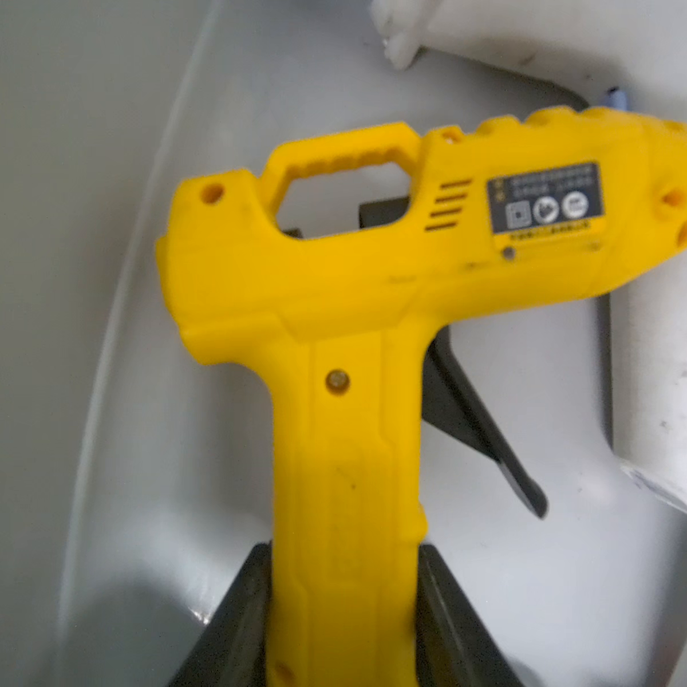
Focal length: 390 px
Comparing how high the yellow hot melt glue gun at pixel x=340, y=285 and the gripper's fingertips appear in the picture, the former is higher.
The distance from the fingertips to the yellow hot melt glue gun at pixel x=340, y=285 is 6.6 centimeters.
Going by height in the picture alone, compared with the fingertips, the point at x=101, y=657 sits lower.
